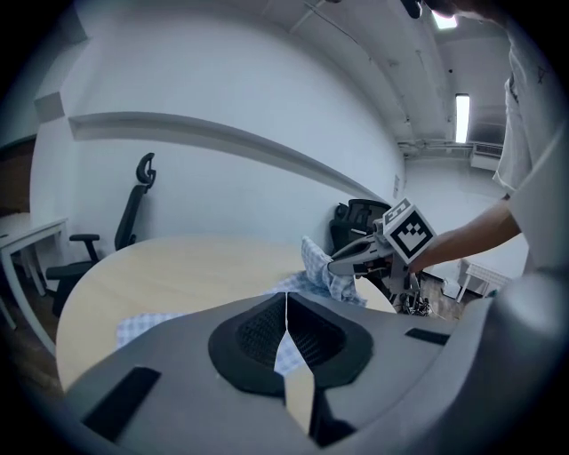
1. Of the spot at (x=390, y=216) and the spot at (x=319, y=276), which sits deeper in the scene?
the spot at (x=319, y=276)
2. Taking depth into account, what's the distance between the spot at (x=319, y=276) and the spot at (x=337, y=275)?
approx. 5.8 centimeters
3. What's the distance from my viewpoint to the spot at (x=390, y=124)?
approx. 200.4 centimeters
